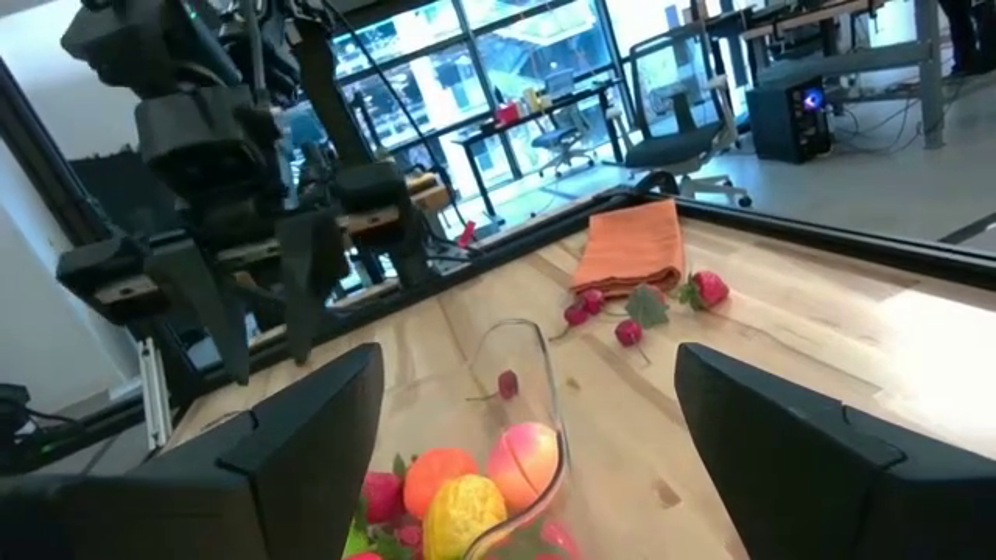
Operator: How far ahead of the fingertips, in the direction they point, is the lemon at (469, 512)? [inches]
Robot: around 4.5 inches
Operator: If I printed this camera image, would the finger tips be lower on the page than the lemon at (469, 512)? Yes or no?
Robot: no
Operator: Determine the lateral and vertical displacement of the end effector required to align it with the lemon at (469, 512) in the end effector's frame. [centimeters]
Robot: left: 2.5 centimeters, down: 15.7 centimeters
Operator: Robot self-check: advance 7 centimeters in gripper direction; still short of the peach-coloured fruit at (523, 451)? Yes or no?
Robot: yes
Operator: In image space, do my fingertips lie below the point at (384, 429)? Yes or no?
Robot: no
